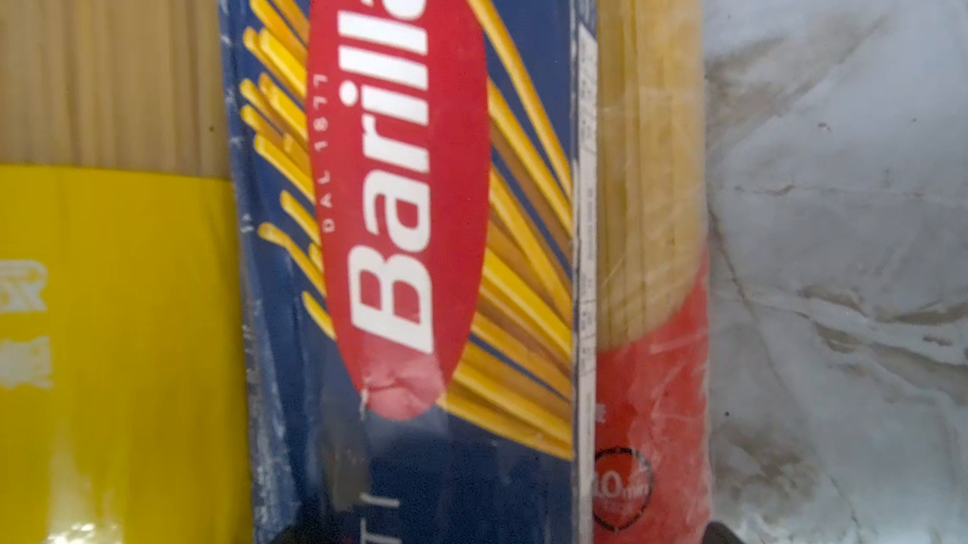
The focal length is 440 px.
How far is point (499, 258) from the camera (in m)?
0.075
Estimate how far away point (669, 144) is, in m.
0.112
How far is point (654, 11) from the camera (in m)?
0.111
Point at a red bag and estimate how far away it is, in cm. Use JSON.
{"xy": [647, 382], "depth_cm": 11.1}
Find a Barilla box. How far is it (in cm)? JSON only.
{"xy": [401, 143], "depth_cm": 7.5}
